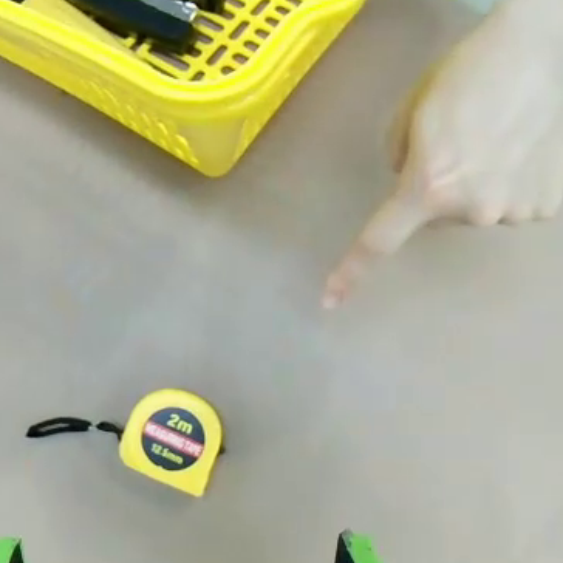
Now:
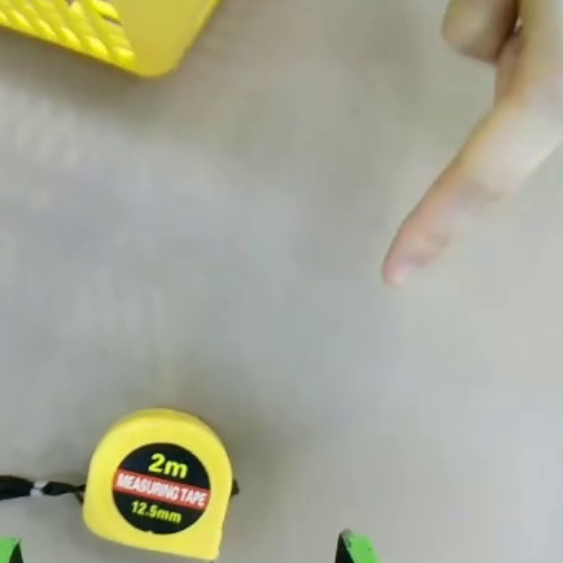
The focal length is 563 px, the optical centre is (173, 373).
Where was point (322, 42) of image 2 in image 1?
[331, 163]
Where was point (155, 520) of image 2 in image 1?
[165, 459]
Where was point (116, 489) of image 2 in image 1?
[144, 433]
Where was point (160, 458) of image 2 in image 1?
[175, 417]
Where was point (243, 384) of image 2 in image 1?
[240, 383]
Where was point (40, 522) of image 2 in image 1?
[90, 452]
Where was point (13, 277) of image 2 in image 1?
[104, 289]
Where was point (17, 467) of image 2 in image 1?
[80, 412]
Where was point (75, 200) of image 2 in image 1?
[152, 247]
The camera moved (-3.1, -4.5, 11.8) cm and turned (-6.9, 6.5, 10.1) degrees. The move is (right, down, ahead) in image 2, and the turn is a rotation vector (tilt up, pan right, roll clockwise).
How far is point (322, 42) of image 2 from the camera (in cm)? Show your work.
Match in image 1: (331, 163)
Lens distortion: too large to triangulate
Depth by eye ≈ 21.6 cm
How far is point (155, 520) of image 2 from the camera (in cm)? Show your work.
Match in image 1: (165, 459)
Lens distortion: small
With the camera's turn undone = (165, 459) rotated by (6.9, -6.5, -10.1) degrees = (111, 397)
Shift in y = 397 - 520 = -123 px
Pixels from centre = 397 - 373 = 24 px
Depth = (focal length × move down - pixels from centre × move ahead) / shift = (563 × (-4.5) - 24 × 11.8) / (-123) = (-2533.5 - 283.2) / (-123) = -2816.7 / (-123) = 22.9 cm
